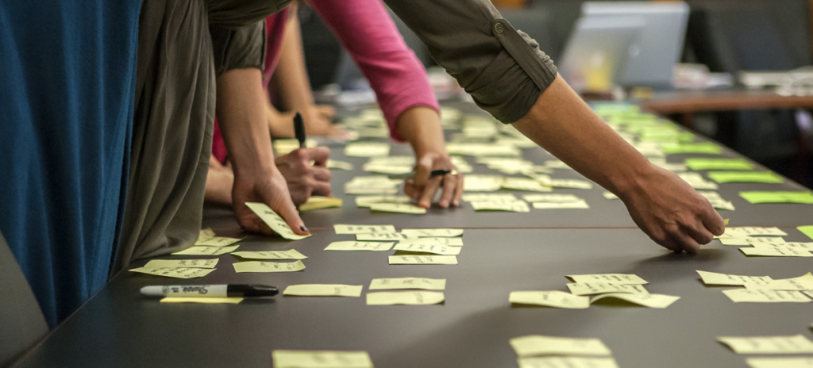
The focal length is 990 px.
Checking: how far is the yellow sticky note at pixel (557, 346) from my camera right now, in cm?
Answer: Approximately 80.0 centimeters.
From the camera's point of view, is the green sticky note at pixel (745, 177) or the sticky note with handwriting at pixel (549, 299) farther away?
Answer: The green sticky note is the farther one.
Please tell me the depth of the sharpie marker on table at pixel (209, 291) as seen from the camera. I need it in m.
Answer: That's 0.916 meters.
